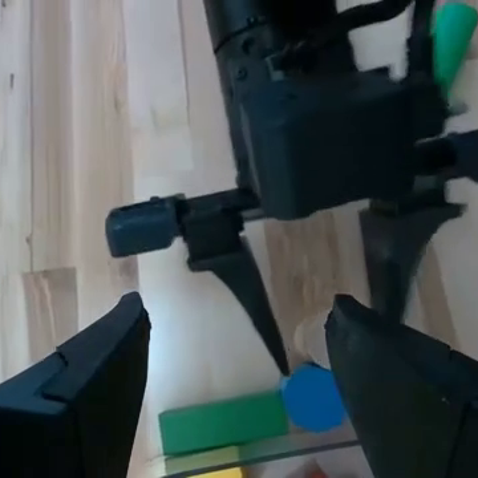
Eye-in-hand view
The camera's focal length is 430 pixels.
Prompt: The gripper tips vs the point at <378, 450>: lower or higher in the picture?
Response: The gripper tips are higher in the picture.

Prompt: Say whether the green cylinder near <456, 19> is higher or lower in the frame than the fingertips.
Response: The green cylinder near <456, 19> is higher in the frame.

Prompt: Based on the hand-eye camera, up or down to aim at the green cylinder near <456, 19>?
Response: In this camera frame, the fingers aim at the green cylinder near <456, 19> once they move up.

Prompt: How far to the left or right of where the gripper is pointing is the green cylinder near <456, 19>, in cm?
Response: In the left-right direction, the green cylinder near <456, 19> is displaced from the claw by 15.9 cm to the right.

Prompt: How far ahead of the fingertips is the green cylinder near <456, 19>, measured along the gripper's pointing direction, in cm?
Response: The approach-axis offset between the TCP and the green cylinder near <456, 19> is 21.5 cm.

